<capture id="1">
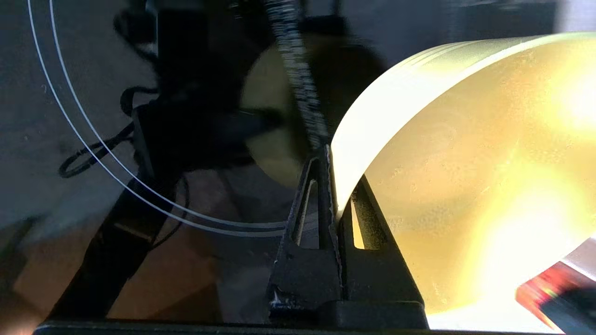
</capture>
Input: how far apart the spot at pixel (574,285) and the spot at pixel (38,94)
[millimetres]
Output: 436
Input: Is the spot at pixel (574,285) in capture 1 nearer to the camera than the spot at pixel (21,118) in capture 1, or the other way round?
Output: spot at pixel (21,118) in capture 1
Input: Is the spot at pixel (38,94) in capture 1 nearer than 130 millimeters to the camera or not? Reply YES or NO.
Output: NO
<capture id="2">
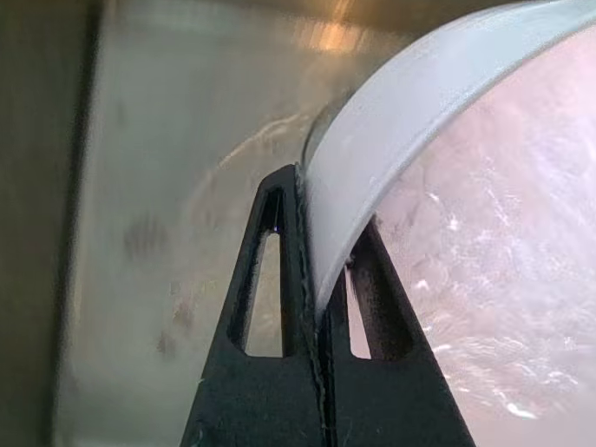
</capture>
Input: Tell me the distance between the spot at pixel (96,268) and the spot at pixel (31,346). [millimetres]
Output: 100
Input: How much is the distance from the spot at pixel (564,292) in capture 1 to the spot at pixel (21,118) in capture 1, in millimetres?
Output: 435
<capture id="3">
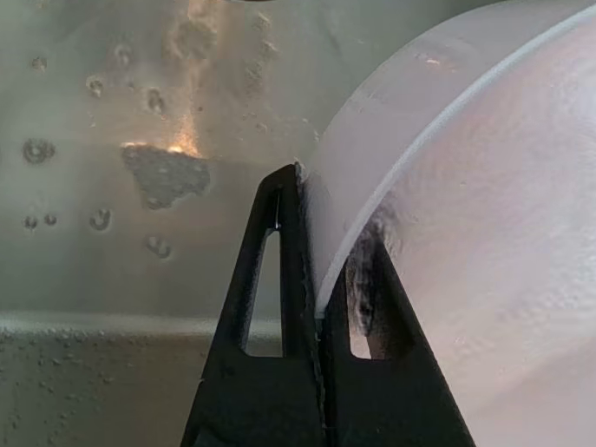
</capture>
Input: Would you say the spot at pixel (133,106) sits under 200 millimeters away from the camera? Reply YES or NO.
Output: NO
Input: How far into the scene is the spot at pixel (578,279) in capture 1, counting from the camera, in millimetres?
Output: 271
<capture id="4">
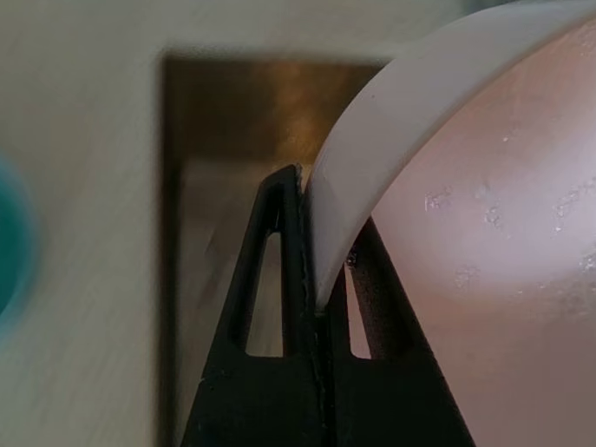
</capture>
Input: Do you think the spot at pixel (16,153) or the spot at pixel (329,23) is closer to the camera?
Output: spot at pixel (16,153)
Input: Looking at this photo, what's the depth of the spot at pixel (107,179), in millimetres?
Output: 337
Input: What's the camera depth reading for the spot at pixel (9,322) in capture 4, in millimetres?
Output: 299
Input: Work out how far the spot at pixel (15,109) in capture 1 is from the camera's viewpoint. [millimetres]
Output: 173
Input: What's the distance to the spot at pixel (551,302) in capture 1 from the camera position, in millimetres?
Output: 273
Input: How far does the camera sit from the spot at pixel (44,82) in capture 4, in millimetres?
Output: 346
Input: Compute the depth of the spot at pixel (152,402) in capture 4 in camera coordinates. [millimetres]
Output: 311
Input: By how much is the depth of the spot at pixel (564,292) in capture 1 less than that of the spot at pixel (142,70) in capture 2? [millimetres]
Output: 173
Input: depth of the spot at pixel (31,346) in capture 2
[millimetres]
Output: 362
